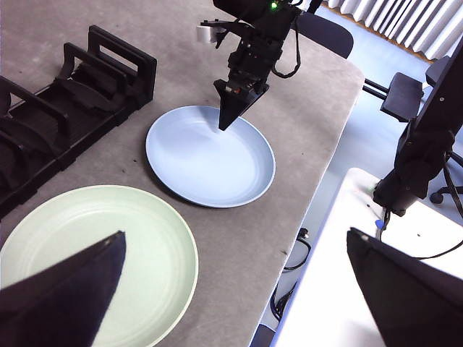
### To centre the green plate @ (145, 238) in the next shot, should the wrist yaw left or right?
left

### Gust hitting the green plate @ (145, 238) on its centre-facing side: would it move right or left in the photo?
left

